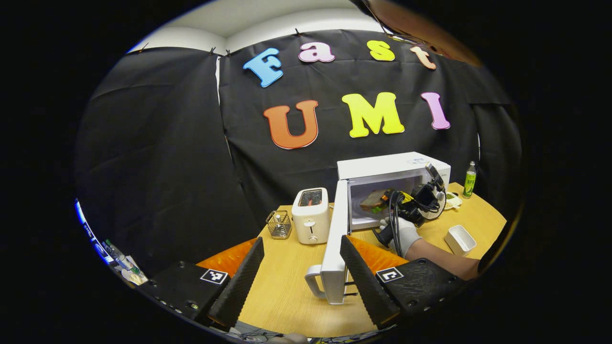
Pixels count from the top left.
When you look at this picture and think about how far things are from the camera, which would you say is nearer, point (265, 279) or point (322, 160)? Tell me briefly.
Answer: Closer: point (265, 279)
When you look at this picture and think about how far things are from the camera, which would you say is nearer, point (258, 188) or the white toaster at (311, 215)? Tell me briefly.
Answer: Closer: the white toaster at (311, 215)
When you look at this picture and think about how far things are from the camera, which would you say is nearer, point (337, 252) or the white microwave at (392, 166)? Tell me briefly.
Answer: Closer: point (337, 252)
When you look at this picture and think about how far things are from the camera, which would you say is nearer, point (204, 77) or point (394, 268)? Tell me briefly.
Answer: Closer: point (394, 268)
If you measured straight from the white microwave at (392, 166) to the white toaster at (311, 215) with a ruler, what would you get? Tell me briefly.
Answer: It comes to 326 millimetres.
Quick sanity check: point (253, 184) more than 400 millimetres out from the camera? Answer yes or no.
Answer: yes
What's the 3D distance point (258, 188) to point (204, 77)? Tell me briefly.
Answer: Roughly 873 millimetres in a straight line.
